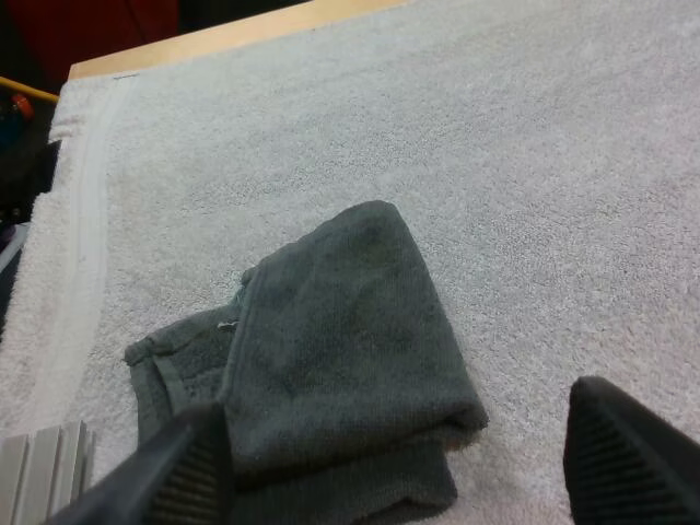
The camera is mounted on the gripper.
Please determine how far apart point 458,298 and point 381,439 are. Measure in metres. 0.092 metres
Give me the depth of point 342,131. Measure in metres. 0.406 metres
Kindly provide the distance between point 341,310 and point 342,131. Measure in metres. 0.160 metres
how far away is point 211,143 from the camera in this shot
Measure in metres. 0.422 metres
